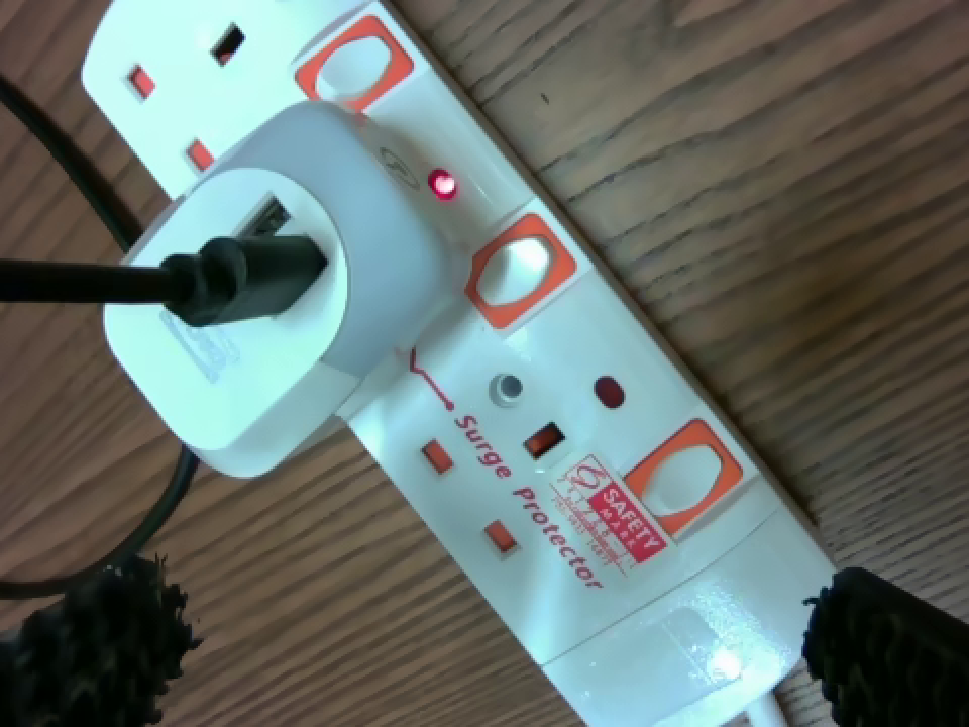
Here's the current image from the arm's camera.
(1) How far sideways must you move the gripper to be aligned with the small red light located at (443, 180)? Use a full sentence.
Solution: The lateral offset of the small red light located at (443, 180) from the gripper fingertips is 0.014 m left.
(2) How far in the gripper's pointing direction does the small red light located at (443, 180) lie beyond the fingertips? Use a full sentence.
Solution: Counting only the direction the gripper points, the small red light located at (443, 180) is ahead of the jaw tips by 0.065 m.
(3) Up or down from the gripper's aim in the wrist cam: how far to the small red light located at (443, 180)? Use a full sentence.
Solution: The tool-frame vertical offset from the gripper line to the small red light located at (443, 180) comes out to 0.049 m up.
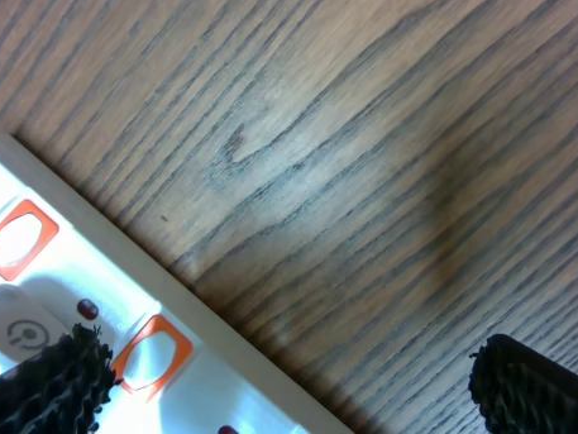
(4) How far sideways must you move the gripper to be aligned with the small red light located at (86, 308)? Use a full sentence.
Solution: The lateral offset of the small red light located at (86, 308) from the gripper fingertips is 0.062 m left.
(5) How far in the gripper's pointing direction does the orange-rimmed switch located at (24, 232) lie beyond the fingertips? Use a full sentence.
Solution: Counting only the direction the gripper points, the orange-rimmed switch located at (24, 232) is ahead of the jaw tips by 0.035 m.
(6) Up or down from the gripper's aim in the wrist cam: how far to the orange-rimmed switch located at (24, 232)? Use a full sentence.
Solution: The tool-frame vertical offset from the gripper line to the orange-rimmed switch located at (24, 232) comes out to 0.013 m up.
